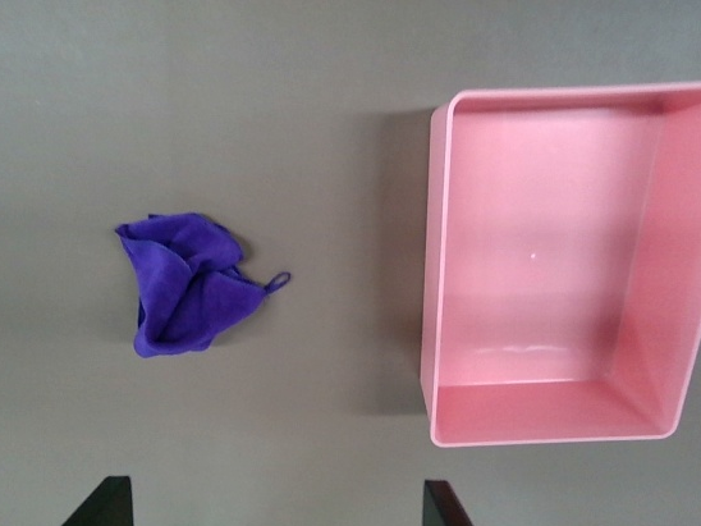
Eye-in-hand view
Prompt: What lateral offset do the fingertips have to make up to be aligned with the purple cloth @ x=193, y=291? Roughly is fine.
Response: left by 0.11 m

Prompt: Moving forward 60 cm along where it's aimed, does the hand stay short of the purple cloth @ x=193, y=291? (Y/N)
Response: N

